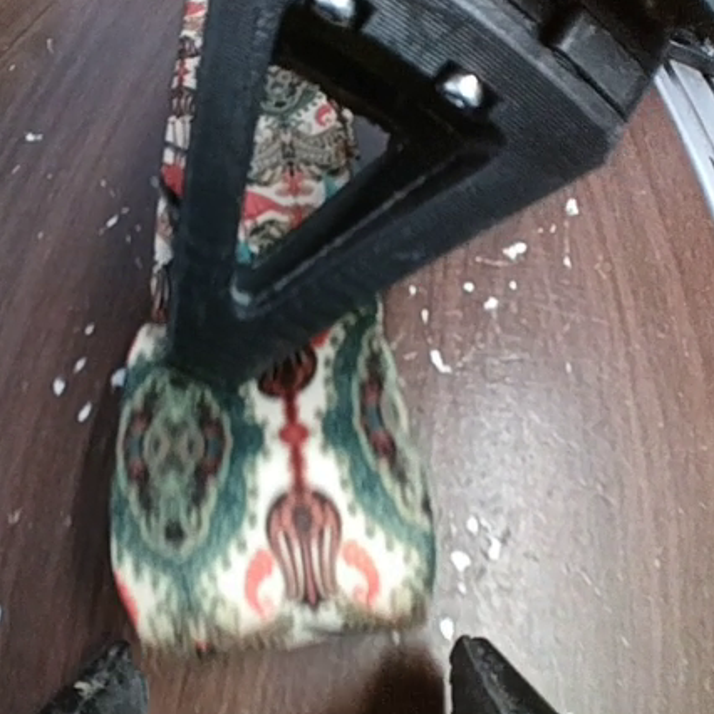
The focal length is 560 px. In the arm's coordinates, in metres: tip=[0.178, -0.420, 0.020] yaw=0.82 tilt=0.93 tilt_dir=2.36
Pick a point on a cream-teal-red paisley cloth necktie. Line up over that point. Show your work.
Cream-teal-red paisley cloth necktie: at (275, 517)
Going straight down, the gripper lands at: (294, 666)
Offset right in the image ≈ -0.004 m
Offset up in the image ≈ 0.023 m
Image right, in the arm's axes = (cos(yaw), sin(yaw)) = (cos(0.82), sin(0.82)) = (0.682, 0.731)
Image up, in the arm's axes = (-sin(yaw), cos(yaw)) = (-0.731, 0.682)
Move = offset right * image right + offset up * image up = -0.004 * (0.682, 0.731) + 0.023 * (-0.731, 0.682) = (-0.020, 0.013) m
Target = tip + move = (0.178, -0.420) + (-0.020, 0.013) = (0.158, -0.407) m
Length of the move = sqrt((-0.020)^2 + 0.013^2) = 0.024 m
Lined up already (within 0.02 m)? 0.024 >= 0.02, so no
